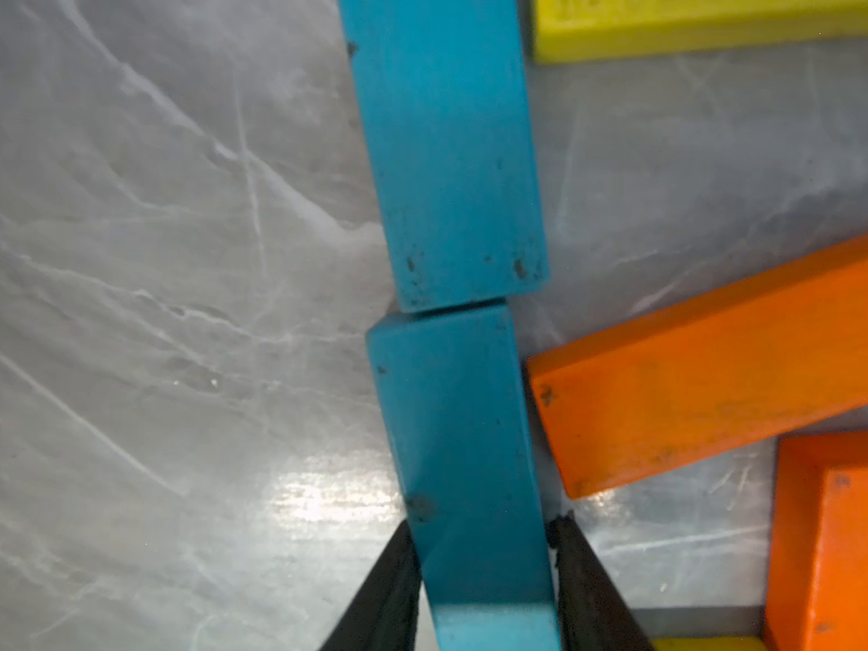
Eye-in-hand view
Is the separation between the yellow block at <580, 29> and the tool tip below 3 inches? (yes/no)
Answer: No
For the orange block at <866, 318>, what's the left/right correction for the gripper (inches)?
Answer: Right: 3.0 inches
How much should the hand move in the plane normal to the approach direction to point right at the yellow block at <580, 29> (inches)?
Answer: Right: 0.6 inches, up: 4.0 inches
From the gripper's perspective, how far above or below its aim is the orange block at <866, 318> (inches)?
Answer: Up: 2.2 inches
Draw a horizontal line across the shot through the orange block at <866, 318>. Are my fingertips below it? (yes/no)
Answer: Yes
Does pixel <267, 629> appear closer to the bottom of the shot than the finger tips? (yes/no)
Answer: Yes
